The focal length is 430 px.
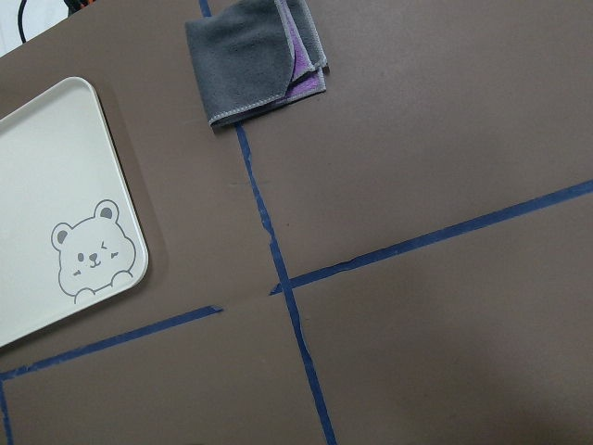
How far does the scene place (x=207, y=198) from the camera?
0.463 meters

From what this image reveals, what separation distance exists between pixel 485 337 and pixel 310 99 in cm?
27.9

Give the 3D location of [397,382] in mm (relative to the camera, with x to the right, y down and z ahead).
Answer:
(92, 148, 393)

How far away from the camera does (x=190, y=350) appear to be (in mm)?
456

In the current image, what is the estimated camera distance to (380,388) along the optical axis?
1.304 ft

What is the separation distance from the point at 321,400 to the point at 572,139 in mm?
326

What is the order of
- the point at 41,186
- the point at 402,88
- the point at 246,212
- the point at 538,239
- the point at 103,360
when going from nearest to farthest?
the point at 538,239 → the point at 402,88 → the point at 246,212 → the point at 103,360 → the point at 41,186

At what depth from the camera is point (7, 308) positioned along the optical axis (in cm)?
52.9

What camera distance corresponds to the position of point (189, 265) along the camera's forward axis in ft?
1.520

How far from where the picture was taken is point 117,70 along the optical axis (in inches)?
20.05

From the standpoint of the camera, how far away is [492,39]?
1.281 ft

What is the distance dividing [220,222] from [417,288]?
210mm

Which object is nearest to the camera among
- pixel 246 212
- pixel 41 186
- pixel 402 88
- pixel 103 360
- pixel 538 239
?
pixel 538 239

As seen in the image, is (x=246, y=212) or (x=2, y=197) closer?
(x=246, y=212)

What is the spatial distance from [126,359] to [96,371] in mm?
43

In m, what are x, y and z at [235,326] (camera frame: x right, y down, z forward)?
(-0.064, 0.109, 0.443)

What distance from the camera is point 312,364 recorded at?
1.368 ft

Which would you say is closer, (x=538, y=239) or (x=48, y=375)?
(x=538, y=239)

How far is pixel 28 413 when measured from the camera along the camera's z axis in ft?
1.675

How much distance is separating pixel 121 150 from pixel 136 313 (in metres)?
0.188

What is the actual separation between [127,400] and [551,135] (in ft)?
1.646

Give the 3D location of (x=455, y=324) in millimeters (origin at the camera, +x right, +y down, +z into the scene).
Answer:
(141, 93, 383)

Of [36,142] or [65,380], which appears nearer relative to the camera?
[65,380]
